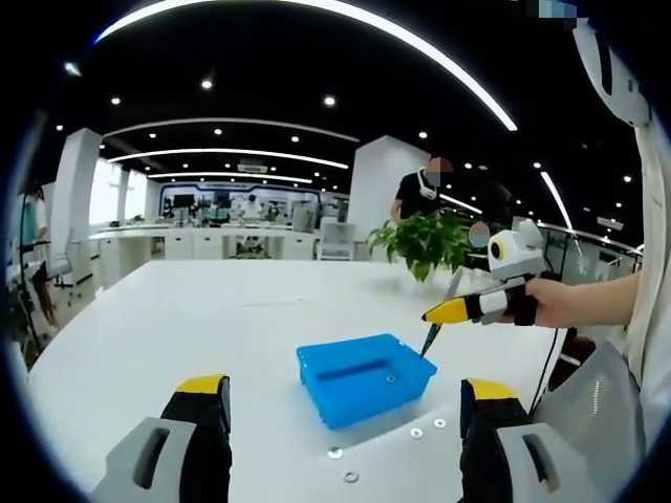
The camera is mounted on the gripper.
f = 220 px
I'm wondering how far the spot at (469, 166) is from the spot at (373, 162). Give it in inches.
~76 inches
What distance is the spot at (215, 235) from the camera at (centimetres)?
~226 centimetres
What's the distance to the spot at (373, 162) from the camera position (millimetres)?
~3384 millimetres
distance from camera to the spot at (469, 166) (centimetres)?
~348 centimetres
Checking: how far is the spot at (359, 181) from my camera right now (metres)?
~3.79 metres
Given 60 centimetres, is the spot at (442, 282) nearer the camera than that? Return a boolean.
false
